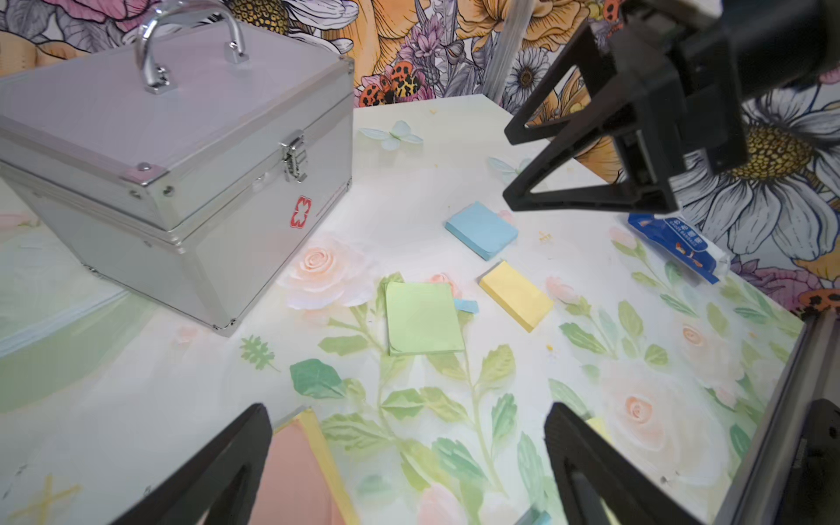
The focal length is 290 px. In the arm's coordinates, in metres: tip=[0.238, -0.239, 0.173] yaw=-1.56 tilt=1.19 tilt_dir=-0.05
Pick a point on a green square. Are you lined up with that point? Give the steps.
Green square: pixel (424, 329)
Spot straight below the gripper: (375, 482)
Gap right in the picture ~ 0.042 m
Gap up in the picture ~ 0.125 m
Picture right, in the arm's axes = (cos(yaw), sin(yaw)) = (cos(-1.56), sin(-1.56)) = (0.011, -1.000)
Picture up, in the arm's axes = (-sin(yaw), cos(yaw)) = (1.000, 0.011)
Move = gap right * picture right + gap up * picture up = 0.042 * (0.011, -1.000) + 0.125 * (1.000, 0.011) = (0.125, -0.041) m
Goal = tip + move = (0.238, -0.239) + (0.125, -0.041) = (0.363, -0.280) m
Distance to move = sqrt(0.125**2 + (-0.041)**2) = 0.132 m
Lined up (within 0.02 m)? 0.132 >= 0.02, so no
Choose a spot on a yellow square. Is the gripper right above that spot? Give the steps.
Yellow square: pixel (512, 290)
Spot straight below the gripper: (375, 482)
Gap right in the picture ~ 0.151 m
Gap up in the picture ~ 0.178 m
Picture right, in the arm's axes = (cos(yaw), sin(yaw)) = (cos(-1.56), sin(-1.56)) = (0.011, -1.000)
Picture up, in the arm's axes = (-sin(yaw), cos(yaw)) = (1.000, 0.011)
Move = gap right * picture right + gap up * picture up = 0.151 * (0.011, -1.000) + 0.178 * (1.000, 0.011) = (0.180, -0.149) m
Goal = tip + move = (0.238, -0.239) + (0.180, -0.149) = (0.418, -0.388) m
Distance to move = sqrt(0.180**2 + (-0.149)**2) = 0.234 m
Lined up (within 0.02 m)? 0.234 >= 0.02, so no
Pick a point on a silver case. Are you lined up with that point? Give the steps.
Silver case: pixel (202, 259)
Spot straight below the gripper: (375, 482)
Gap right in the picture ~ -0.137 m
Gap up in the picture ~ 0.110 m
Picture right, in the arm's axes = (cos(yaw), sin(yaw)) = (cos(-1.56), sin(-1.56)) = (0.011, -1.000)
Picture up, in the arm's axes = (-sin(yaw), cos(yaw)) = (1.000, 0.011)
Move = gap right * picture right + gap up * picture up = -0.137 * (0.011, -1.000) + 0.110 * (1.000, 0.011) = (0.108, 0.138) m
Goal = tip + move = (0.238, -0.239) + (0.108, 0.138) = (0.346, -0.101) m
Distance to move = sqrt(0.108**2 + 0.138**2) = 0.175 m
Lined up (within 0.02 m)? 0.175 >= 0.02, so no
